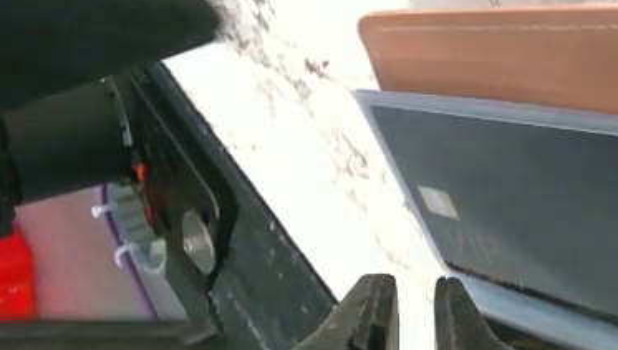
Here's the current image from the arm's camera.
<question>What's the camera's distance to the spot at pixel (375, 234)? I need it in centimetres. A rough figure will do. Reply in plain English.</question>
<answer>The spot at pixel (375, 234) appears at a camera distance of 24 cm.</answer>
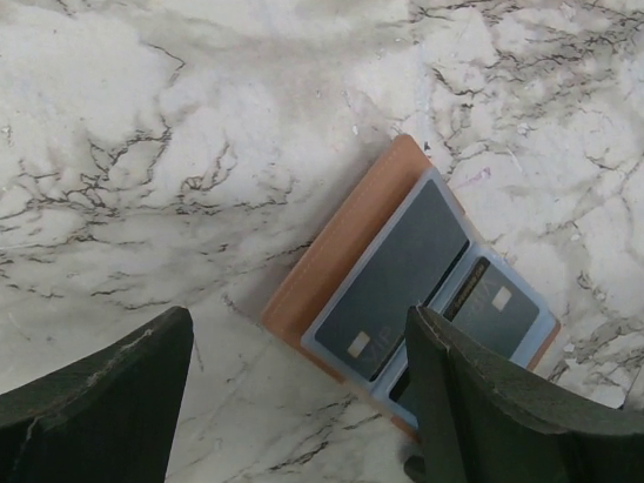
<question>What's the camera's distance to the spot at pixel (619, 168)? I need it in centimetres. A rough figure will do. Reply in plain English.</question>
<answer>The spot at pixel (619, 168) appears at a camera distance of 30 cm.</answer>
